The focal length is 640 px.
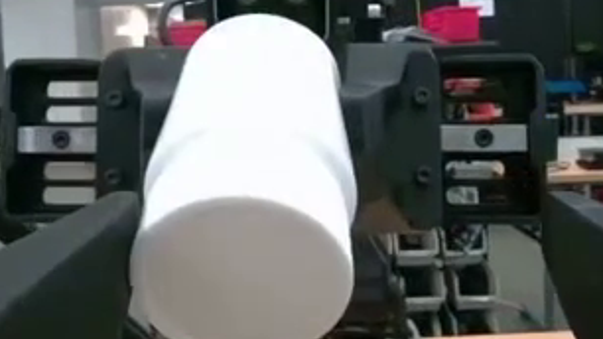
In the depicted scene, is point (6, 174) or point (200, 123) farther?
point (6, 174)

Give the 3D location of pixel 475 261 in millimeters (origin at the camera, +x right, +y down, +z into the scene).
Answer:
(586, 304, 2214)

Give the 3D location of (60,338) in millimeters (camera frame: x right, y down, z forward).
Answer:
(-29, 20, 78)

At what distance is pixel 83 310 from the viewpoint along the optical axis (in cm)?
8.5

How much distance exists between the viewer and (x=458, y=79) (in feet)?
0.711

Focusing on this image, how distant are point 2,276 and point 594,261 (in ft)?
0.258

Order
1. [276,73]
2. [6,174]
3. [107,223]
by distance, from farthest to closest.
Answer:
1. [6,174]
2. [276,73]
3. [107,223]

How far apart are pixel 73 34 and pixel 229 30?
504.7 centimetres

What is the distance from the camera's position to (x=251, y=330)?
0.106 metres

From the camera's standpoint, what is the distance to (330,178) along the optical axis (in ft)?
0.351

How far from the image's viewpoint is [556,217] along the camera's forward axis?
0.344 ft

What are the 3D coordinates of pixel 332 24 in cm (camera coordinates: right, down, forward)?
(1.1, -5.3, 23.0)

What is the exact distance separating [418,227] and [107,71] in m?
0.111

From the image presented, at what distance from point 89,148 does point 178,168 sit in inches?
4.94

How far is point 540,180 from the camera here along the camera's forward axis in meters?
0.212

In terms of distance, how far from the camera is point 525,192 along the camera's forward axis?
8.59 inches

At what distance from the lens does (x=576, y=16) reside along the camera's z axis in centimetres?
458.2

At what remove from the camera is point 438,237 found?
219.2 cm

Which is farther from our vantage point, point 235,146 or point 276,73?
point 276,73

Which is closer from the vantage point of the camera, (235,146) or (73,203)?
(235,146)

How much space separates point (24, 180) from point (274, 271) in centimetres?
15.1

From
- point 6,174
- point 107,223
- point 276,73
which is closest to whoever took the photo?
point 107,223
